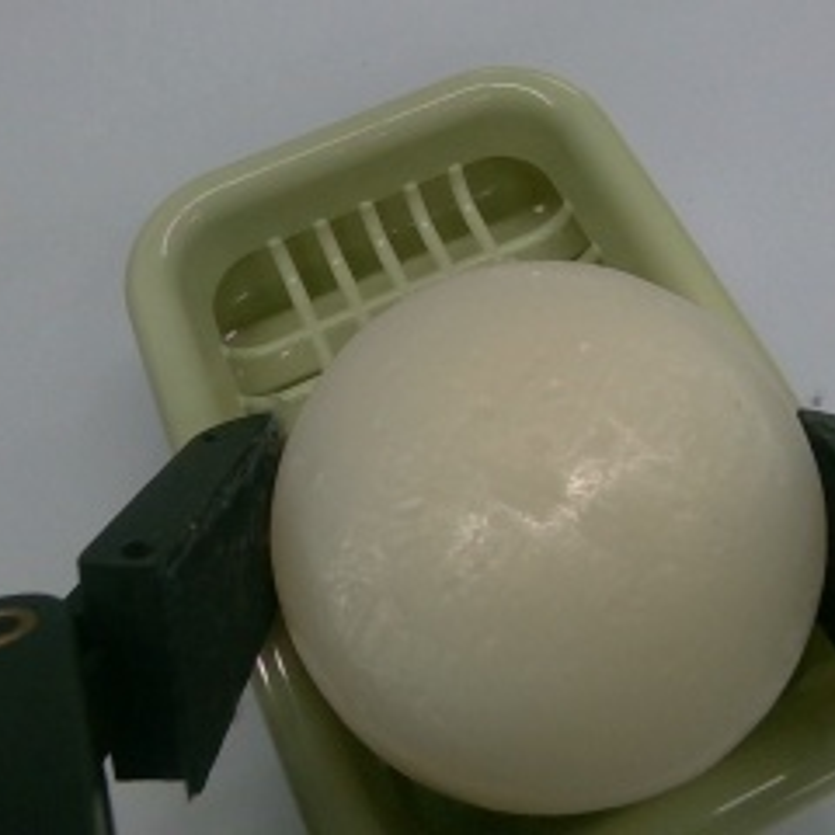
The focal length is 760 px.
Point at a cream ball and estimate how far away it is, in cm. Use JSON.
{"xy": [547, 520], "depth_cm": 7.4}
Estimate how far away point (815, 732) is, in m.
0.091
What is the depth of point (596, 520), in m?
0.074
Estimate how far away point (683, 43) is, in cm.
17.0
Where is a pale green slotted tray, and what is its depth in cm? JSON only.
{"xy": [481, 172], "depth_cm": 13.8}
